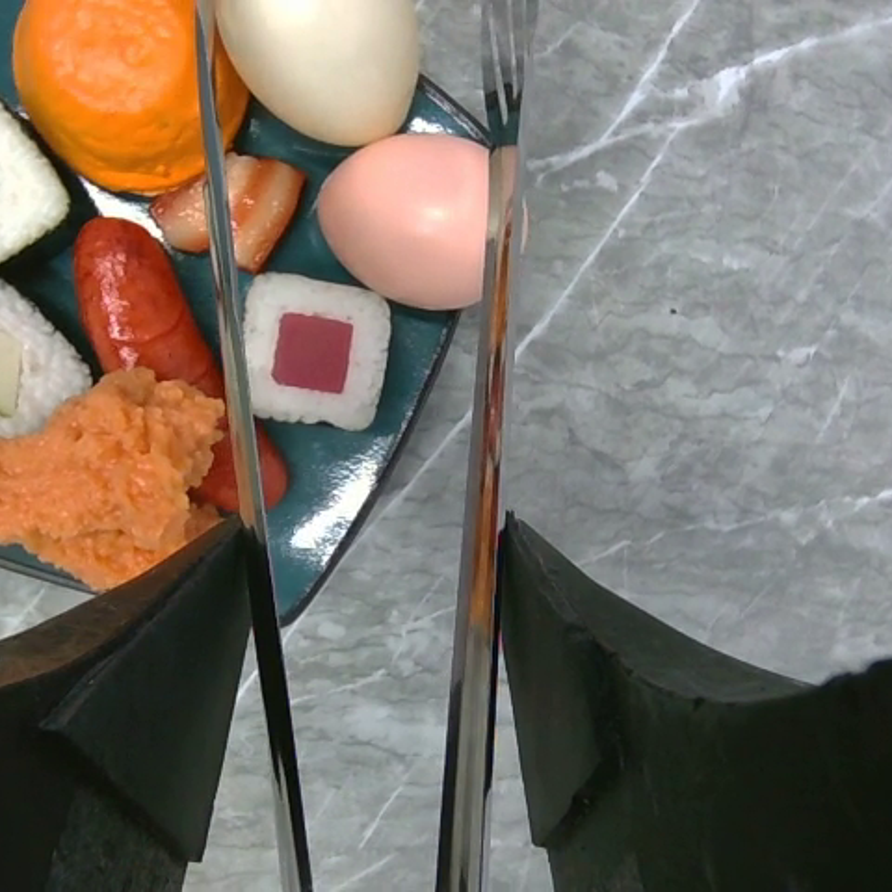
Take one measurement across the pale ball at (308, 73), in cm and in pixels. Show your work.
True size ≈ 4.7 cm
Edge pixels: (238, 73), (417, 73)
Size in pixels = 417 - 238 = 179 px
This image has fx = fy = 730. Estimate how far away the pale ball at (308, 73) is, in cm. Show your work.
Distance from the camera = focal length × true size / size in pixels = 730 × 4.7 / 179 = 19.2 cm
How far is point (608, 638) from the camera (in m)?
0.08
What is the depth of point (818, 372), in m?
0.29
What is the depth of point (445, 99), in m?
0.21
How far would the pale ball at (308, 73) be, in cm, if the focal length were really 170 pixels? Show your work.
Distance from the camera = focal length × true size / size in pixels = 170 × 4.7 / 179 = 4.5 cm
